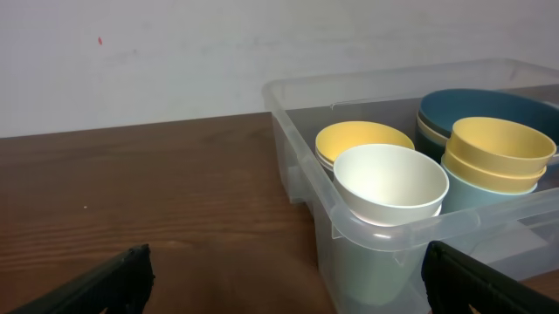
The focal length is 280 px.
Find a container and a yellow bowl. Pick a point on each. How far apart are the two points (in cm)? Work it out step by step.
Container: pixel (476, 232), depth ≈ 15.9 cm
Yellow bowl: pixel (348, 134), depth ≈ 37.9 cm
Offset across the image ≈ 7.6 cm
Depth offset = 37.9 − 15.9 = 22.0 cm
Total distance = √(offset across the image² + depth offset²) = √(7.6² + 22.0²) = 23.3 cm
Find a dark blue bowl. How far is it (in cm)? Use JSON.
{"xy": [449, 105], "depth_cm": 40.3}
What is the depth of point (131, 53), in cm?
52.1
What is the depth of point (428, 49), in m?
0.607
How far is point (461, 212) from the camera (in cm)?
15.6
